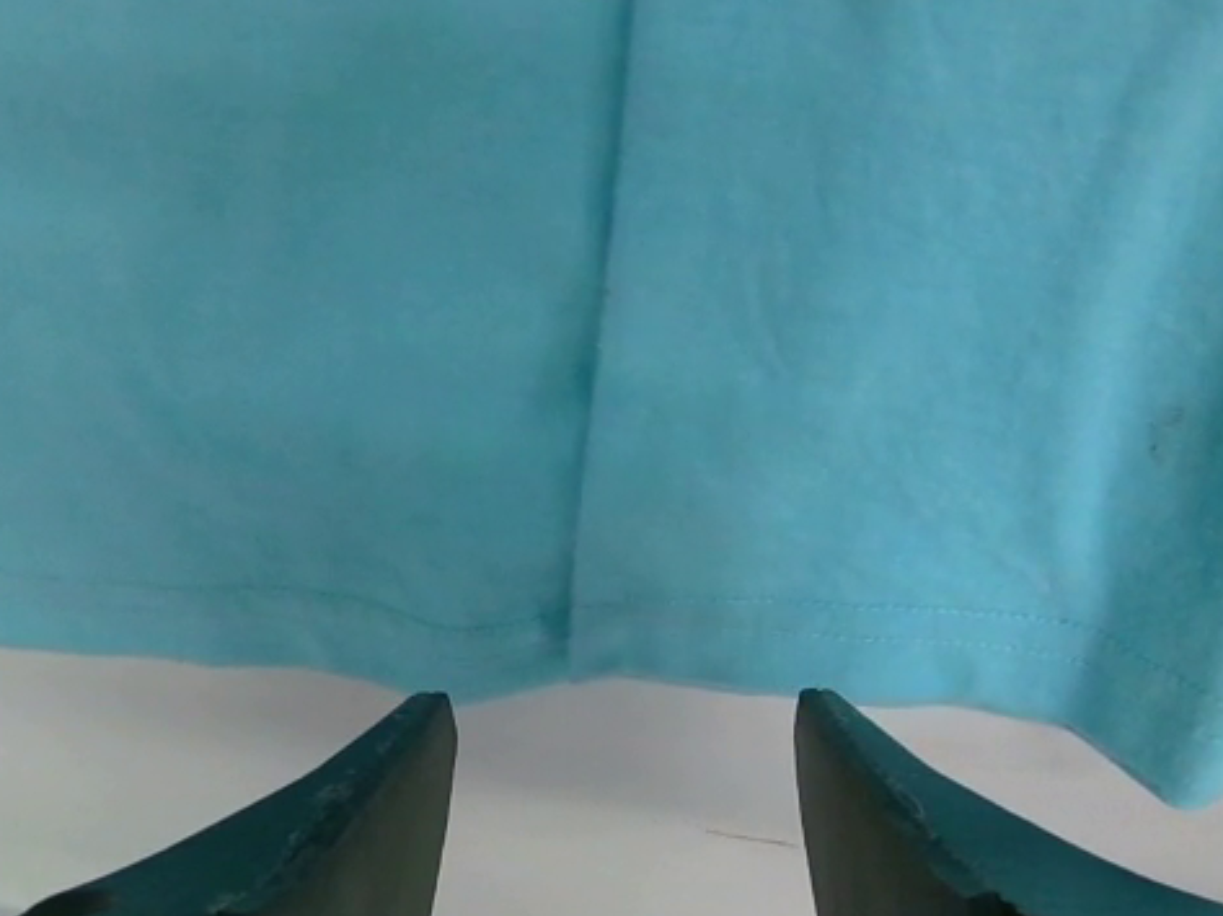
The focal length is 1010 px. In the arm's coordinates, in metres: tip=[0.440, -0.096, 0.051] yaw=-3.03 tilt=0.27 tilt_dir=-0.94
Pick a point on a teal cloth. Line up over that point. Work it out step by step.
Teal cloth: at (872, 335)
Spot straight below the gripper: (647, 590)
Gap right in the picture ≈ 0.033 m
Gap up in the picture ≈ 0.048 m
Picture right, in the arm's axes = (cos(yaw), sin(yaw)) = (cos(-3.03), sin(-3.03)) = (-0.994, -0.111)
Picture up, in the arm's axes = (-sin(yaw), cos(yaw)) = (0.111, -0.994)
Move = gap right × picture right + gap up × picture up = 0.033 × (-0.994, -0.111) + 0.048 × (0.111, -0.994) = (-0.027, -0.051) m
Goal = tip + move = (0.440, -0.096) + (-0.027, -0.051) = (0.413, -0.147) m
Length of the move = √((-0.027)² + (-0.051)²) = 0.058 m
Lined up before moving (within 0.02 m)? 0.058 ≥ 0.02, so no
